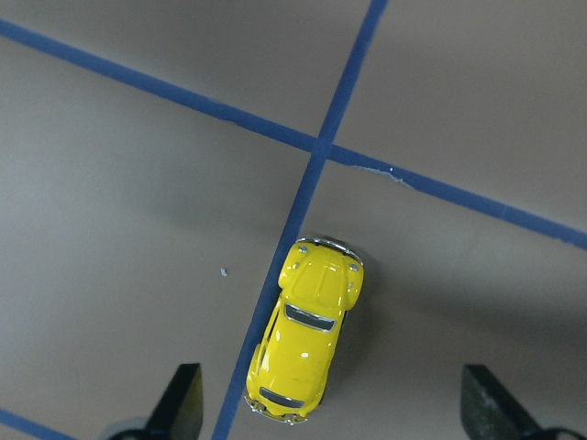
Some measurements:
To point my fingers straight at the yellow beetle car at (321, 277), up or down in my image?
up

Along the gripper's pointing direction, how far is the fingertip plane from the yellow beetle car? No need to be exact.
around 0.07 m

